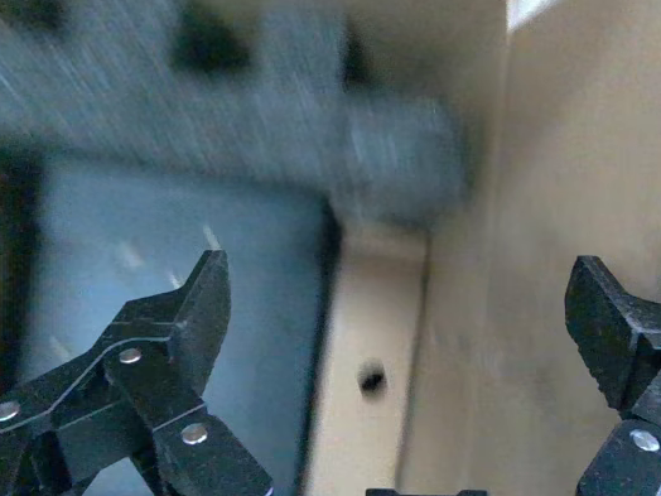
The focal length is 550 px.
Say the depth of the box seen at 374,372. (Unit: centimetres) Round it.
About 34 centimetres
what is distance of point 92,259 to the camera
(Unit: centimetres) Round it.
About 32 centimetres
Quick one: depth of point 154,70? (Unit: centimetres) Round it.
About 24 centimetres
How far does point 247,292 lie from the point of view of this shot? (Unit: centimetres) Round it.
About 33 centimetres
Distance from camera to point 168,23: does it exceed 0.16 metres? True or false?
True
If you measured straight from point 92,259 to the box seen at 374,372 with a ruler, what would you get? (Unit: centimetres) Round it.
About 18 centimetres
